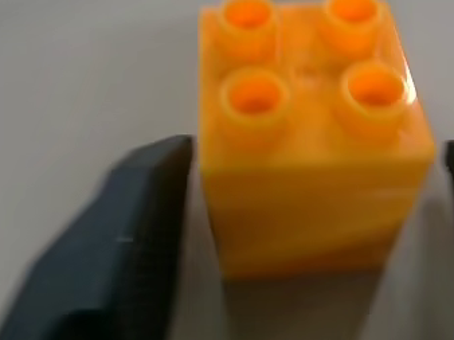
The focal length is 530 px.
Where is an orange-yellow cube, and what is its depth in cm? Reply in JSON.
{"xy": [317, 148], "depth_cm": 7.7}
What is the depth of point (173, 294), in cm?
8.7
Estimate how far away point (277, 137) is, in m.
0.077
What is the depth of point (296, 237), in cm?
8.8
